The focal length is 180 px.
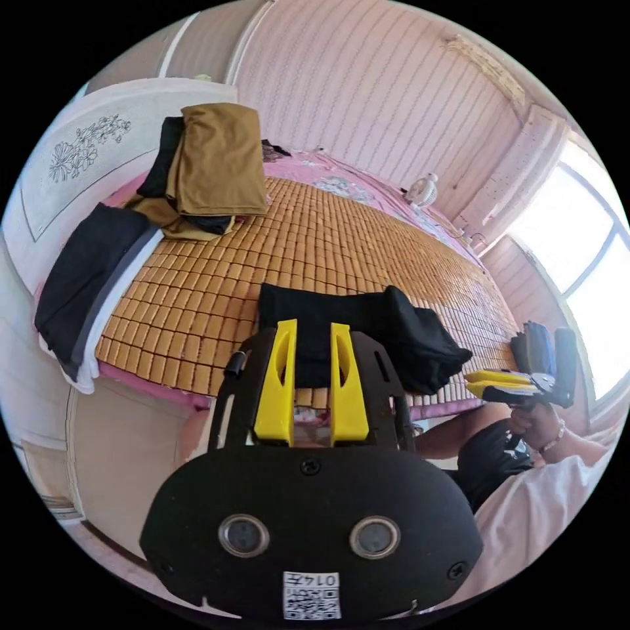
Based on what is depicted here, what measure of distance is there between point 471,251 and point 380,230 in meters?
1.123

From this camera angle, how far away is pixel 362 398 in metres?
0.073

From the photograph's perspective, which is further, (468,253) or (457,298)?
(468,253)

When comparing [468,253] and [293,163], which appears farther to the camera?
[468,253]

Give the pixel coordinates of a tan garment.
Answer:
(220, 161)

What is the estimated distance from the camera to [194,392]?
0.690 ft

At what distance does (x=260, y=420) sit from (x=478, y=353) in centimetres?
66.7

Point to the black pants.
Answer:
(367, 325)

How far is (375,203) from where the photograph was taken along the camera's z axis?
82.9cm

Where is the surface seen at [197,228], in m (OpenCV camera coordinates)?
(-0.252, -0.198, 0.314)

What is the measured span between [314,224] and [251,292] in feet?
1.039

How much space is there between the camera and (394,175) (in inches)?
57.18

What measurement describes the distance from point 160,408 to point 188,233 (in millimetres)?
673

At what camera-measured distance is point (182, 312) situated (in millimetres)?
254

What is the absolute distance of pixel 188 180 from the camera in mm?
235

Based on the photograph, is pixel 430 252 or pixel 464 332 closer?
pixel 464 332

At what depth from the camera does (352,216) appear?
2.066 ft

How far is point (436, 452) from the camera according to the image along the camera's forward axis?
48.3 cm

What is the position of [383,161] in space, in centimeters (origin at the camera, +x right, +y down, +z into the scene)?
(65.9, -157.8, 133.9)
